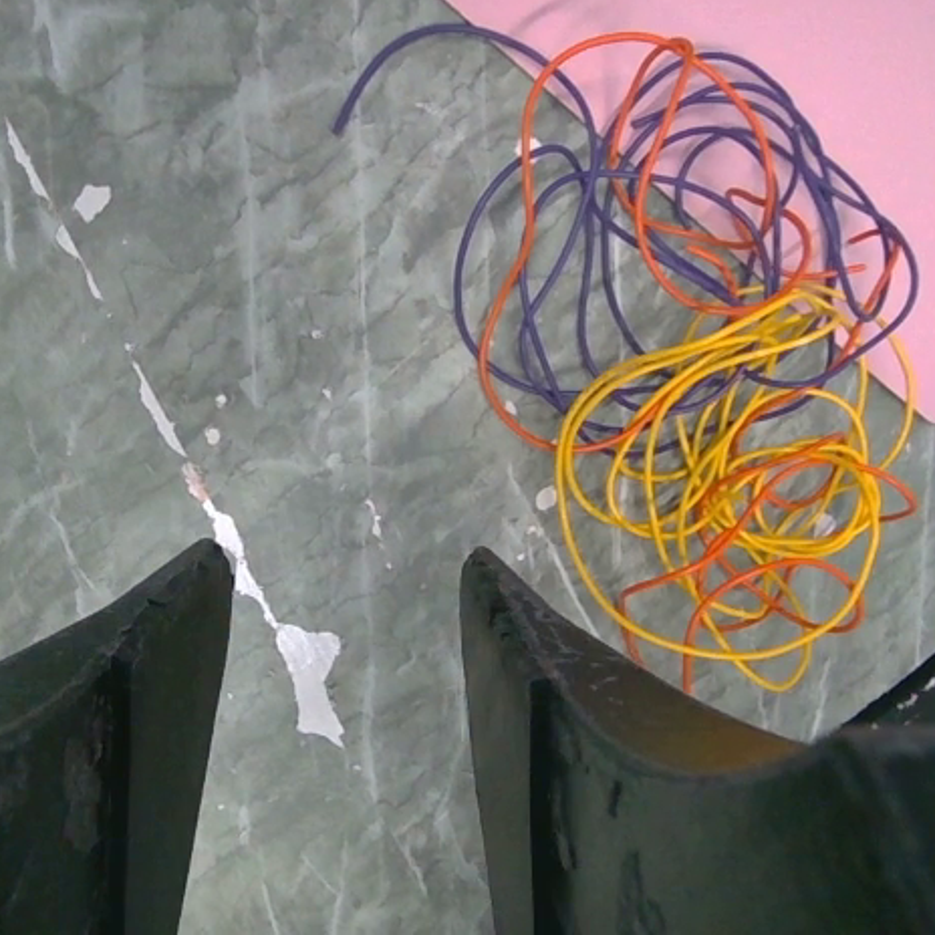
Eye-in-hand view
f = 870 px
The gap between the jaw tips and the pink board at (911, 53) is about 25.3 centimeters.
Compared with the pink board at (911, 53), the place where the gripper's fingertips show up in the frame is lower.
